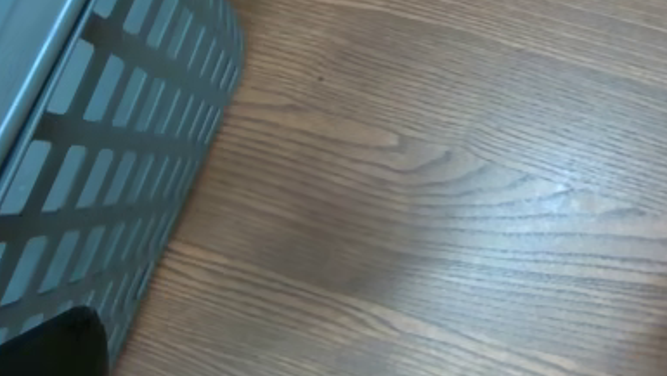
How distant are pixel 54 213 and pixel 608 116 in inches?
14.17

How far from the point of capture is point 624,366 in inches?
15.48

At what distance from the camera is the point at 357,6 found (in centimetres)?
42.4

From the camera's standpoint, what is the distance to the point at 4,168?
0.542 feet

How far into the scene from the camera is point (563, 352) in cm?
39.9

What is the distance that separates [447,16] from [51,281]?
311 millimetres

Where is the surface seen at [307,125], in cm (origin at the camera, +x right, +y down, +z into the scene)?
(-1.8, -4.7, 42.6)

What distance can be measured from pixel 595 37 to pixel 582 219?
138 millimetres

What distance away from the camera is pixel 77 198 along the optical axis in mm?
251

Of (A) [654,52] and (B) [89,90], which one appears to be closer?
(B) [89,90]

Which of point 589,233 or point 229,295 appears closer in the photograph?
point 589,233

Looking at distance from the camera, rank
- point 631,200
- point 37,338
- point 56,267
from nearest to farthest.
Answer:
point 37,338
point 56,267
point 631,200

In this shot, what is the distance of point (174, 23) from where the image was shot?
0.891 feet

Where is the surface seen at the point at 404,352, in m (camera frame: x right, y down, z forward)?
(0.052, 0.118, 0.413)

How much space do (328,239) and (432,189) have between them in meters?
0.085

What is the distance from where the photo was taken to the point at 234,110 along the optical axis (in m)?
0.434

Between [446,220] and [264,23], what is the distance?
204 millimetres

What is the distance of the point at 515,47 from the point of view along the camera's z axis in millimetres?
408

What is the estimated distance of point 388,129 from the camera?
41.8cm

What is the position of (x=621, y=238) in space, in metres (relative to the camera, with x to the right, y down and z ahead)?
(0.210, 0.037, 0.395)

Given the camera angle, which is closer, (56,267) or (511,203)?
(56,267)

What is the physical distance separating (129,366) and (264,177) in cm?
16.8

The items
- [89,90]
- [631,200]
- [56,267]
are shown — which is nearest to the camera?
[89,90]
